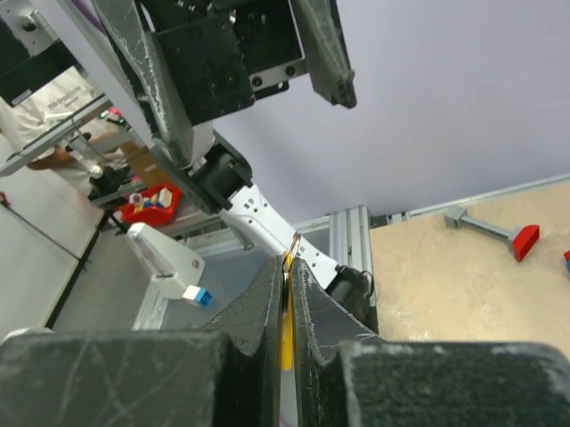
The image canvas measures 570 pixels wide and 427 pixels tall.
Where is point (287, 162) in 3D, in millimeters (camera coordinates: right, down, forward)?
(5, -111, 847)

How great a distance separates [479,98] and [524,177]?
213mm

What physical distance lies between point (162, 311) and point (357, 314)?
52.5 centimetres

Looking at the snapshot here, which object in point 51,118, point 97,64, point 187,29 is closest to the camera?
point 187,29

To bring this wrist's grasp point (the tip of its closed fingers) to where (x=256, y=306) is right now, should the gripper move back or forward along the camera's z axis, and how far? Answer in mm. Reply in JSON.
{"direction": "back", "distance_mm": 55}

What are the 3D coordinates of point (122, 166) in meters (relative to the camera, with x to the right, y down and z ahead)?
(-0.674, -0.194, 1.615)

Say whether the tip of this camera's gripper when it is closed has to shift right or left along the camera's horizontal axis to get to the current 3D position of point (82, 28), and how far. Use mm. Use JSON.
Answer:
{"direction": "left", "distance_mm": 334}

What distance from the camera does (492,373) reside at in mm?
31

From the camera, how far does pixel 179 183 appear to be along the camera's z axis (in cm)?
56.3

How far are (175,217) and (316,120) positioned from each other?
2.226 feet

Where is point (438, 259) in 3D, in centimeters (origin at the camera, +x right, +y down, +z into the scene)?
(28.7, 8.6, 71.5)

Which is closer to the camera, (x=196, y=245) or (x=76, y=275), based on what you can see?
(x=196, y=245)

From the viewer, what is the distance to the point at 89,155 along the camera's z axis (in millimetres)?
1146

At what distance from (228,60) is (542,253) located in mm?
648

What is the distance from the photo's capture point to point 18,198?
2567 millimetres

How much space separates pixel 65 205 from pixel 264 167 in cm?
258.3

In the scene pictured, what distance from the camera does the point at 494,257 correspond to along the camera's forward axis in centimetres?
67.0

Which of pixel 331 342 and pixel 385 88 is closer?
pixel 331 342

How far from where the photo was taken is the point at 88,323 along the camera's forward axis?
7.817ft

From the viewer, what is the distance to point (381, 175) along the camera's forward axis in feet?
2.73

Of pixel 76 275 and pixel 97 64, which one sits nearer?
pixel 97 64

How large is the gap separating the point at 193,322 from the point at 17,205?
90.86 inches

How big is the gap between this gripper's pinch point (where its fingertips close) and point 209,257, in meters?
0.88

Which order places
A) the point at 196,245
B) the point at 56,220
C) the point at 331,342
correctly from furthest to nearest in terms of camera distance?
the point at 56,220
the point at 196,245
the point at 331,342

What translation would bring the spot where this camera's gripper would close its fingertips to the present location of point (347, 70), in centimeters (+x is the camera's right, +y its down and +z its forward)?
(2.4, -8.3, 0.1)

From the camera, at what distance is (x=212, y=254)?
100.2 cm

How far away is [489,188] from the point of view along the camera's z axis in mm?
808
